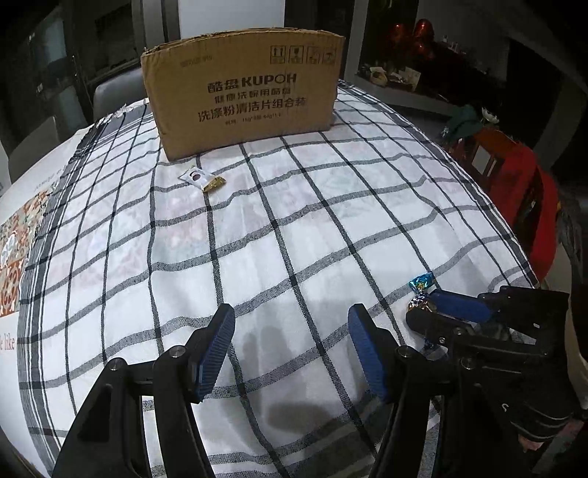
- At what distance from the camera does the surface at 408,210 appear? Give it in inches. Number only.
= 8.7
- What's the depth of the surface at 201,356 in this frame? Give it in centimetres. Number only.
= 7.4
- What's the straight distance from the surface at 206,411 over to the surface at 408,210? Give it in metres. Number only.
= 0.259
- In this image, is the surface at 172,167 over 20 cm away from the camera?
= Yes
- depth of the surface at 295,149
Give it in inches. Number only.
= 10.6
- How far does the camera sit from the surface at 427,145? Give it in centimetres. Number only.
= 31.6
